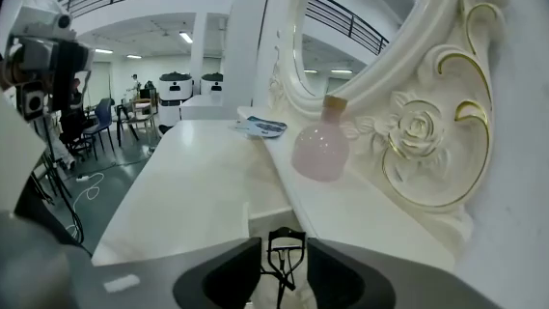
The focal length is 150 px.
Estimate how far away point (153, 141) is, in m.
1.715
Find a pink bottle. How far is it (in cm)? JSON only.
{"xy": [320, 152], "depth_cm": 17.9}
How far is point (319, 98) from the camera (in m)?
0.281
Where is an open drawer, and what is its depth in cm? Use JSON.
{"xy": [263, 216], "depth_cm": 15.0}
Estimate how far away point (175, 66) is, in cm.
366.7
